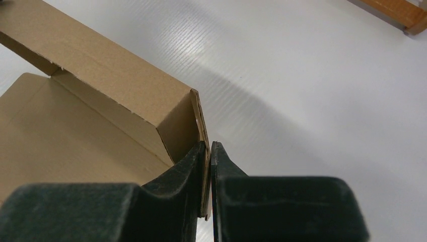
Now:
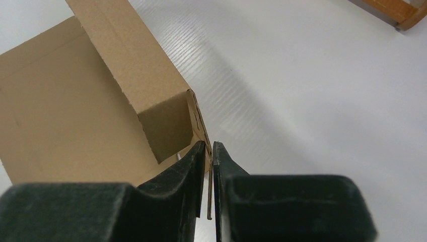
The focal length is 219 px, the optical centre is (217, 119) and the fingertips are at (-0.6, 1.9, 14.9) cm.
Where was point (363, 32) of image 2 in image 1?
[368, 37]
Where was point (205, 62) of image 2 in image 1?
[202, 74]
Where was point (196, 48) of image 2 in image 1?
[192, 60]
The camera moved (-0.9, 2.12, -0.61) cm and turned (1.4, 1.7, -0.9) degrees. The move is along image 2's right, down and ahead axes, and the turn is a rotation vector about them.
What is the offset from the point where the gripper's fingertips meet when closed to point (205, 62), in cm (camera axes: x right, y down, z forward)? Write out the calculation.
In image 1: (202, 74)
Lens distortion: small
Without the rotation = (202, 74) rotated by (-1.4, -1.7, 0.9) degrees = (196, 79)
Disparity in y = 79 − 62 = 17 px
Pixels from centre = 79 − 119 = -40 px
Depth = (focal length × move down − pixels from centre × move ahead) / disparity = (219 × 2.12 − (-40) × (-0.61)) / 17 = (464.28 − 24.4) / 17 = 439.88 / 17 = 25.9 cm
Right of the camera = (x − centre x) × depth / focal length = (205 − 217) × 25.9 / 219 = -1.4 cm
Down from the camera = (y − centre y) × depth / focal length = (62 − 119) × 25.9 / 219 = -6.7 cm
From the fingertips = (right, down, depth) − fingertips = (-1.4, -6.7, 25.9) − (-0.6, 1.9, 14.9) = (-0.8, -8.6, 11.0) cm
Between the fingers? no
